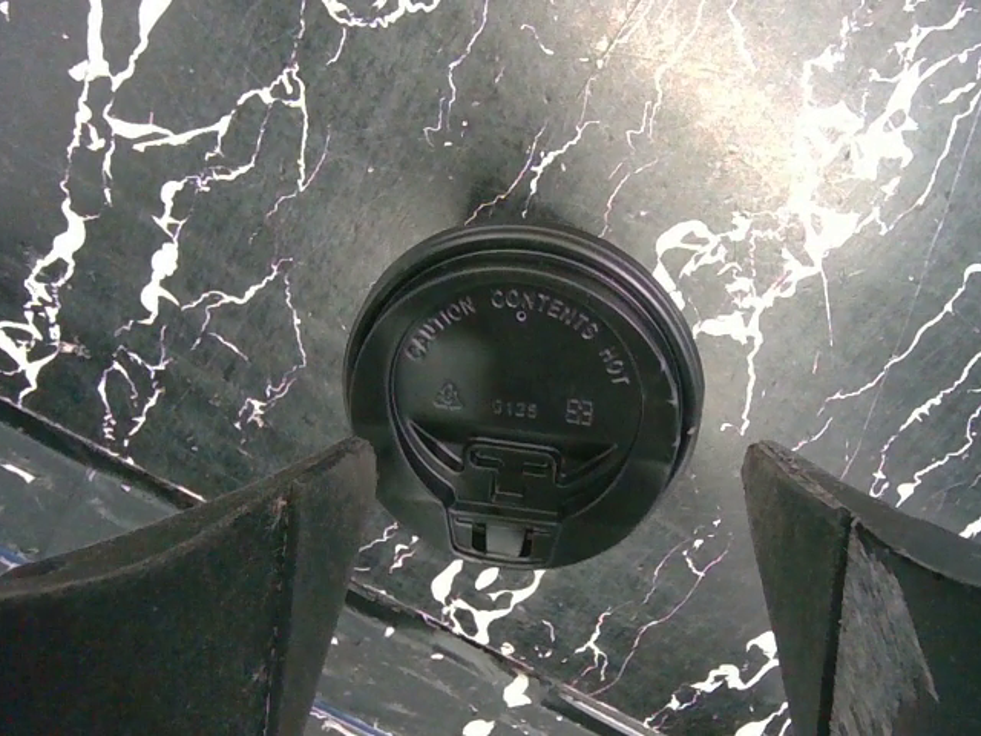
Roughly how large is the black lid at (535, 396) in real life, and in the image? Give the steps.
True size ~ 8.4 cm
Edges: (347, 396), (701, 396)
Size in pixels = 701 - 347 = 354 px
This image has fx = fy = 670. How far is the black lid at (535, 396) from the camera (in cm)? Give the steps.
Depth = focal length * true size / size in pixels = 670 * 8.4 / 354 = 15.9 cm
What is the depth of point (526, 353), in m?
0.15
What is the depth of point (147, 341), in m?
0.26
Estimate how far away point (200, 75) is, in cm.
22.5
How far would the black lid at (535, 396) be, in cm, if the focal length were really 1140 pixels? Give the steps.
Depth = focal length * true size / size in pixels = 1140 * 8.4 / 354 = 27.1 cm
